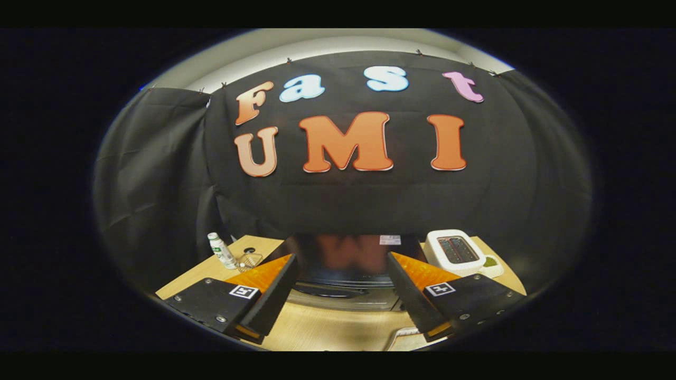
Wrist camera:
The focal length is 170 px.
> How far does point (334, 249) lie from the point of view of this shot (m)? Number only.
0.386
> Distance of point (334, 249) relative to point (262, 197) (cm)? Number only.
63.9
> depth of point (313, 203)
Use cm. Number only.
79.6
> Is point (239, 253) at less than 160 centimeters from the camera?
Yes.
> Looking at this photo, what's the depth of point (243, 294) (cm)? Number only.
6.6
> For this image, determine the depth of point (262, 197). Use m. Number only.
0.858
